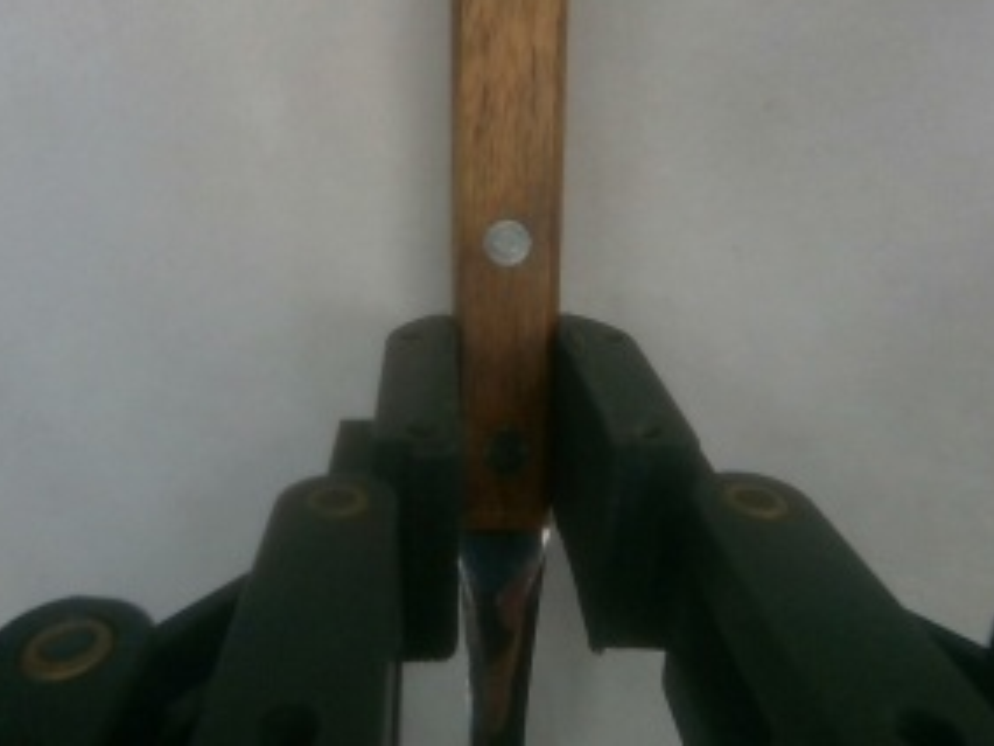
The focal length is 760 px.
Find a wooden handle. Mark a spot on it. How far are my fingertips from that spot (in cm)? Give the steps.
Where the fingertips would meet: at (496, 370), depth ≈ 11.2 cm
Wooden handle: at (509, 131), depth ≈ 8.2 cm
Forward = object depth - fingertip depth = 8.2 - 11.2 = -3.0 cm
Right of the fingertips ≈ -0.1 cm
Down from the fingertips ≈ -2.8 cm
Straight-line distance = √(forward² + right² + down²) = √((-3.0)² + (-0.1)² + (-2.8)²) = 4.1 cm
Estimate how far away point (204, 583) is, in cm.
12.2
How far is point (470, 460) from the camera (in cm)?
8.9
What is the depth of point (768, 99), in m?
0.120
